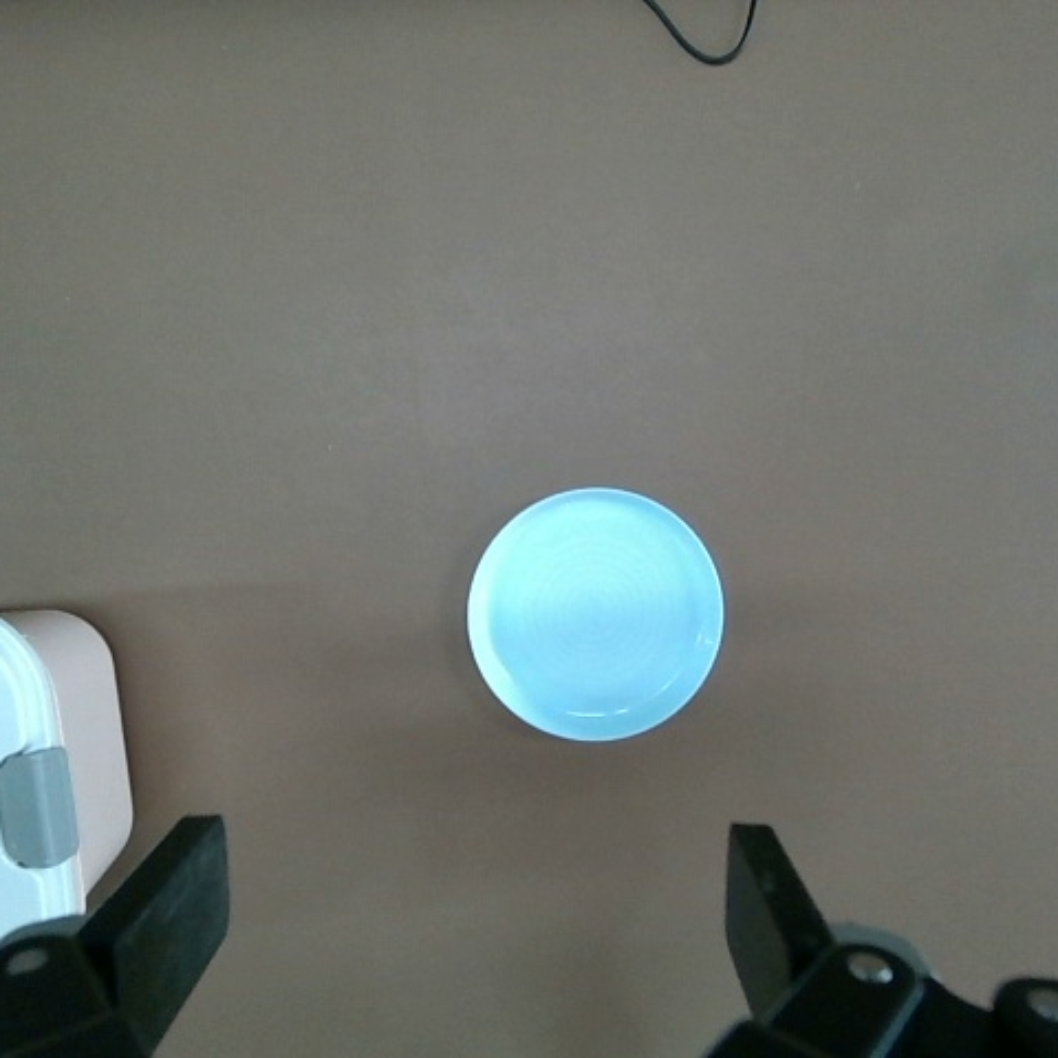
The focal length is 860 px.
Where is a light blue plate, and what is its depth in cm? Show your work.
Location: (596, 589)
Edges: (468, 614), (721, 614)
Size in pixels = 721 - 468 = 253 px
Real size: about 18.3 cm
Depth = focal length * real size / size in pixels = 860 * 18.3 / 253 = 62.2 cm
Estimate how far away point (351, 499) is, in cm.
61.5
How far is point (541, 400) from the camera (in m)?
0.614
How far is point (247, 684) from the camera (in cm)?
62.3
